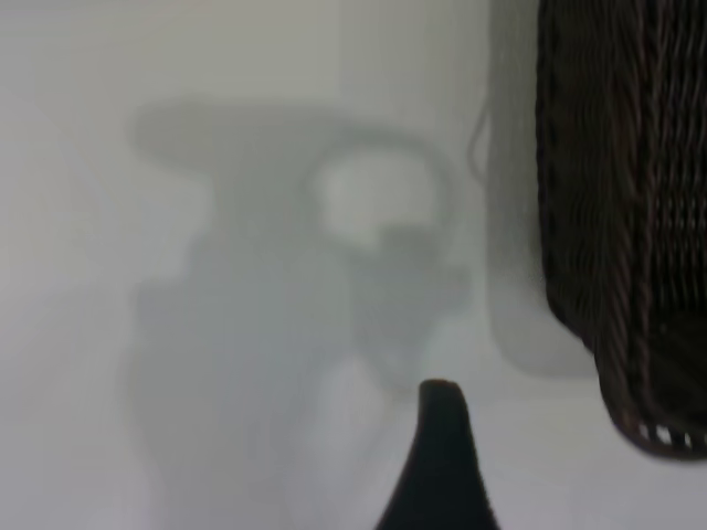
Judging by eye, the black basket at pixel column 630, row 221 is 232 millimetres from the camera.
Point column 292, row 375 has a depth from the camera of 333 millimetres.
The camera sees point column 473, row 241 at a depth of 337 millimetres.
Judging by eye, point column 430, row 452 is 99 millimetres from the camera.
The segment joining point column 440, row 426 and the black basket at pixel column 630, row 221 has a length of 154 millimetres.
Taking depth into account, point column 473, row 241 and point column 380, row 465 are 123 millimetres apart.
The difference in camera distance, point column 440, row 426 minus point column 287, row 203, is -217 millimetres.
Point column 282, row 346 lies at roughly 331 millimetres from the camera.
